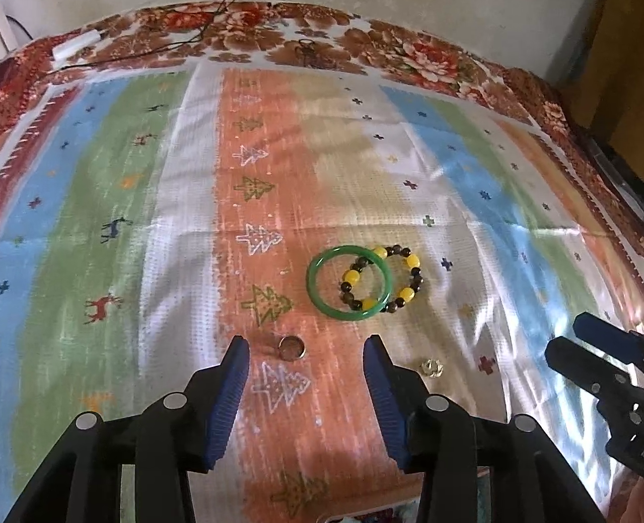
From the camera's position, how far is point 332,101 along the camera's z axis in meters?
0.466

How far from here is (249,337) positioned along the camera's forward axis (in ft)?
0.734

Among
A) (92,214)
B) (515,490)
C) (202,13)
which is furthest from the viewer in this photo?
(202,13)

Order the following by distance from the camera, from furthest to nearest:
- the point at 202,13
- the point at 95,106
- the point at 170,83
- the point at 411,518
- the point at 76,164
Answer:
1. the point at 202,13
2. the point at 170,83
3. the point at 95,106
4. the point at 76,164
5. the point at 411,518

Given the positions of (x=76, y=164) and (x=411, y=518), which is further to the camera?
(x=76, y=164)

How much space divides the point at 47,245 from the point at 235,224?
0.659ft

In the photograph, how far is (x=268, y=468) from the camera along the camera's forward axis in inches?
6.68

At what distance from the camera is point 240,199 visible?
304 millimetres

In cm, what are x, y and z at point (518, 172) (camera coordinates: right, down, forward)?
(39.4, -17.8, 51.0)

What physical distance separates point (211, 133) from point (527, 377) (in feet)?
1.532

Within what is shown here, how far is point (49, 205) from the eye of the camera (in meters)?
0.240

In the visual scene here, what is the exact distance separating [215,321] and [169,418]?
165 millimetres

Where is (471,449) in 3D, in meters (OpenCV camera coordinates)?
(0.035, 0.042, 0.055)

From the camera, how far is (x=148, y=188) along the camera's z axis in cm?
28.6

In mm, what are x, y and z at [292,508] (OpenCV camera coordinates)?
(-17, 163, 157)

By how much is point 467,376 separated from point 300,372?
0.491 ft

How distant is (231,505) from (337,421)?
96 millimetres

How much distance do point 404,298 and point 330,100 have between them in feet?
1.192

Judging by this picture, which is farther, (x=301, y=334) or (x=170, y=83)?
(x=170, y=83)

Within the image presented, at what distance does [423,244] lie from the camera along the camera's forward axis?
0.317m

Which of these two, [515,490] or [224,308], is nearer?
[515,490]

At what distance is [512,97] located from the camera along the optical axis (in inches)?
30.45

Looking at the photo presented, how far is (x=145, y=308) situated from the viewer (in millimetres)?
212
